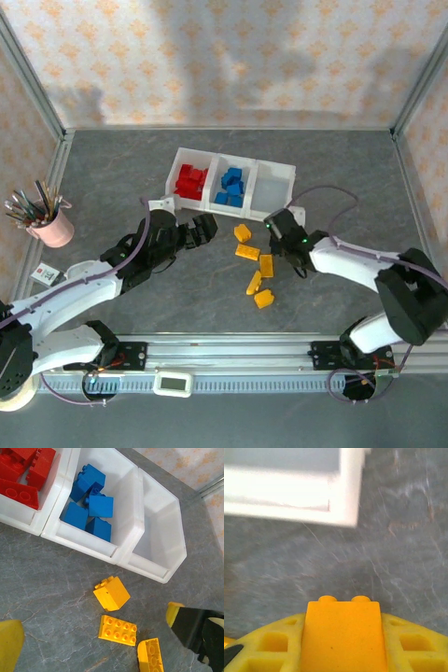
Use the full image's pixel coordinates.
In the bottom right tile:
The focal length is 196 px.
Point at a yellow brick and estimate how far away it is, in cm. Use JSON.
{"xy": [343, 632], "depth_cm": 7.2}
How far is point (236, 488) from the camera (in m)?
0.107
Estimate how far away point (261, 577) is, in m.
0.139
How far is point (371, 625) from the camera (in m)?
0.076
